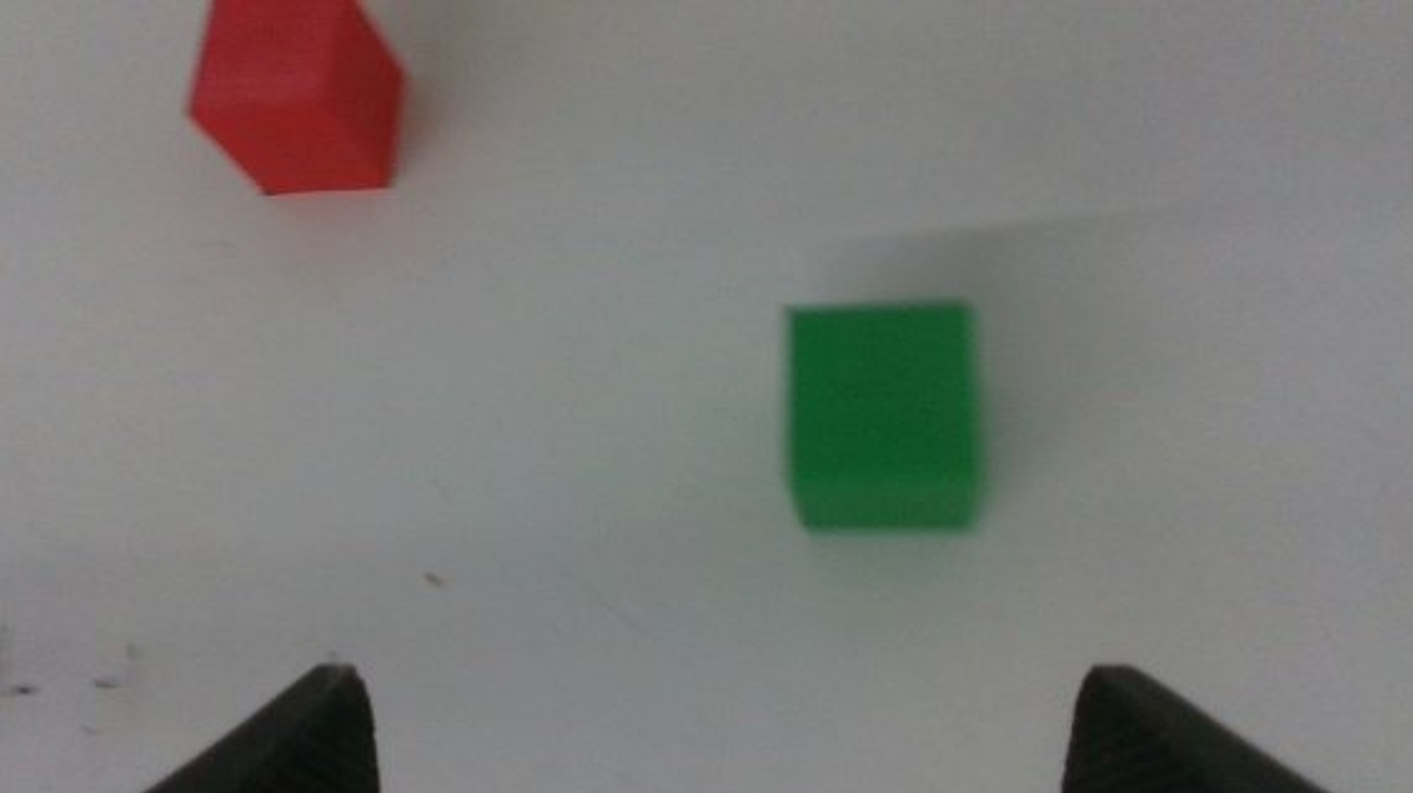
What's the green cube seen at (882, 412)'s width? Roughly is fine. Reply in plain English. 5 cm
Which one is closer up, the green cube seen at (882, 412) or the red cube seen at (299, 94)? Reply in plain English. That would be the green cube.
I'm wondering how far the scribbles seen at (58, 666) is from the green cube seen at (882, 412). Roughly is fine. Reply in plain English. Looks like 28 cm.
